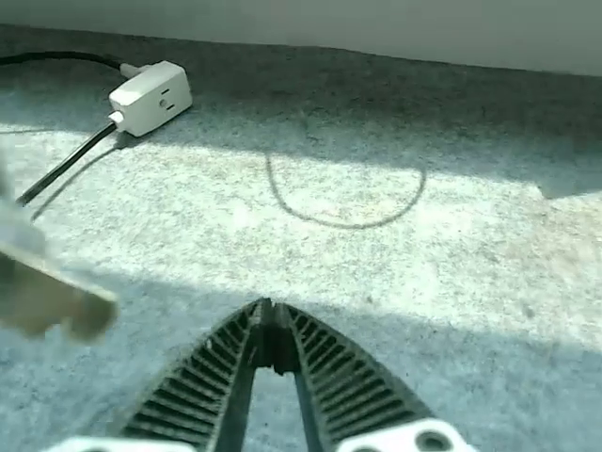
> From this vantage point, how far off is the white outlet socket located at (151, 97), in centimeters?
Looks like 26.7 centimeters.
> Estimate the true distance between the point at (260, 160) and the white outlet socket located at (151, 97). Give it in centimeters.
Somewhere around 7.9 centimeters.
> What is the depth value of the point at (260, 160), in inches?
That's 10.4 inches.
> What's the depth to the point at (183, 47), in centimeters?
Maybe 34.7 centimeters.
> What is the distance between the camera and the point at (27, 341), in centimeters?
I'd say 18.6 centimeters.
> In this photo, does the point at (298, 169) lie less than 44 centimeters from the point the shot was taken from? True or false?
True
